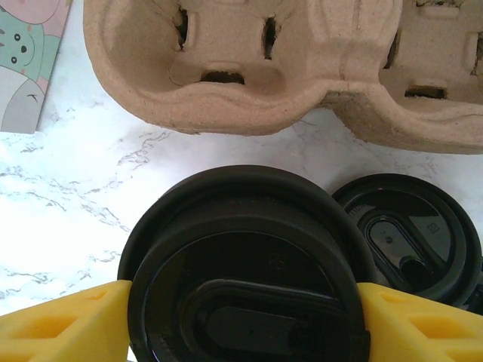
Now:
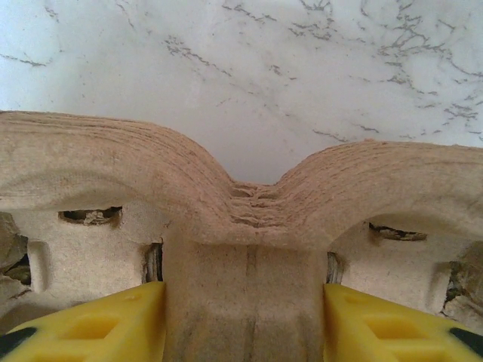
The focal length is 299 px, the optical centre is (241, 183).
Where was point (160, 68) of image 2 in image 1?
out of view
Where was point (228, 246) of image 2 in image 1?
out of view
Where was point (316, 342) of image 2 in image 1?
moved
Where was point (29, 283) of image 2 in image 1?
[185, 37]
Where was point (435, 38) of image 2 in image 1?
out of view
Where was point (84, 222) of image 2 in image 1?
out of view
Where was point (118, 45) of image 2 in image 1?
out of view
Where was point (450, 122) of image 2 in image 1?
out of view
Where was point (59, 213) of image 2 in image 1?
out of view
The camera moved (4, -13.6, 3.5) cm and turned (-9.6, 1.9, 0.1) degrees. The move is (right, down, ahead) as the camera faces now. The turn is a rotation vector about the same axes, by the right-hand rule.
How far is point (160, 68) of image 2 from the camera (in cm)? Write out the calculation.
Same point in image 1: out of view, so can't triangulate
Depth by eye ≈ 12.7 cm
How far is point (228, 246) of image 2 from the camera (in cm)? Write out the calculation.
Same point in image 1: out of view, so can't triangulate
Depth by eye ≈ 7.4 cm
